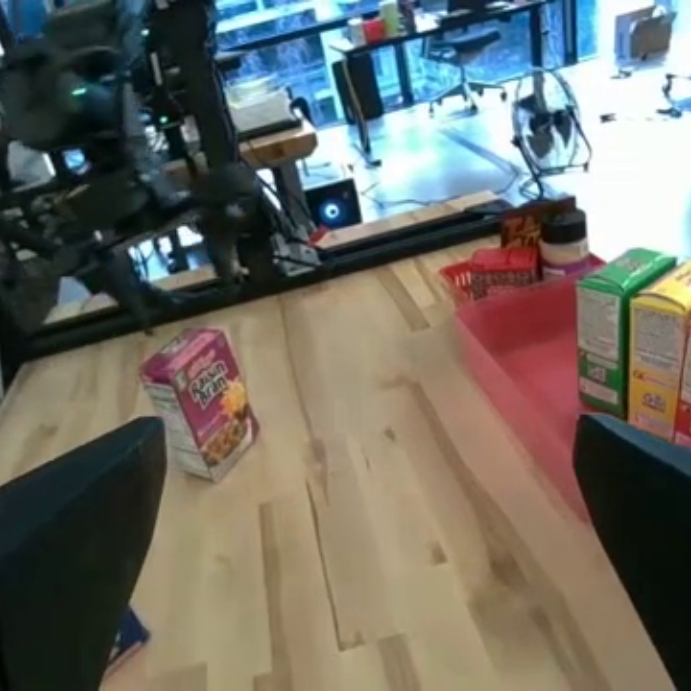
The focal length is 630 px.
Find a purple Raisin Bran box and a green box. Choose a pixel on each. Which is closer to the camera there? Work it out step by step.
Purple Raisin Bran box: pixel (190, 373), depth ≈ 52.5 cm
Green box: pixel (613, 285), depth ≈ 46.9 cm
Comparison: 46.9 < 52.5
Closer: green box
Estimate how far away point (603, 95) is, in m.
4.468
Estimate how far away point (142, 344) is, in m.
0.851
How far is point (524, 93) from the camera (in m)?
3.528
